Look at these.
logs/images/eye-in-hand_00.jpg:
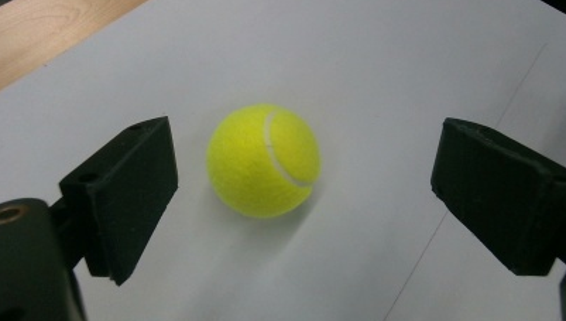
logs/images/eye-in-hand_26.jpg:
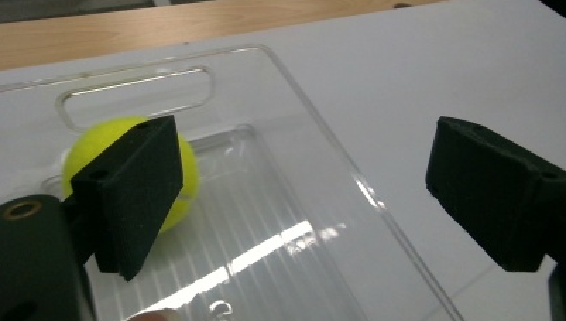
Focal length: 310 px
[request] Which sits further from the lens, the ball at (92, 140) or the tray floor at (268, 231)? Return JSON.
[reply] {"estimate": "tray floor"}
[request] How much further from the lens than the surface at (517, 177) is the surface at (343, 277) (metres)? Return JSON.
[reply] {"estimate_m": 0.125}
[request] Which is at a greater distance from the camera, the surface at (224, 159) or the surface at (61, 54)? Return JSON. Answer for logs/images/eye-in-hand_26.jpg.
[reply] {"estimate": "surface at (61, 54)"}
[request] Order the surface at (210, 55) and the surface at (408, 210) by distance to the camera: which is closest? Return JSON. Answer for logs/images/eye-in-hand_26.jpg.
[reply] {"estimate": "surface at (210, 55)"}
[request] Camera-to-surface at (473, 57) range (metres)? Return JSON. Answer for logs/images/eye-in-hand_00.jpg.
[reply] {"estimate_m": 0.288}
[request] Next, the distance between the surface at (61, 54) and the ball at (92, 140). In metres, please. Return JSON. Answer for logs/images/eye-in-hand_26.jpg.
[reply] {"estimate_m": 0.210}
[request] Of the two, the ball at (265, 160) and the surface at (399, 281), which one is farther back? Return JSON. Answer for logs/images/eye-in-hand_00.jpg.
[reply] {"estimate": "surface at (399, 281)"}
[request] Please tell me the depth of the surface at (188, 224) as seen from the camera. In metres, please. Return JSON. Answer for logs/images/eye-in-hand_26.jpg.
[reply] {"estimate_m": 0.193}
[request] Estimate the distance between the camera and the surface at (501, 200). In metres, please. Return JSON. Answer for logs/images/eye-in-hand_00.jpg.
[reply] {"estimate_m": 0.073}
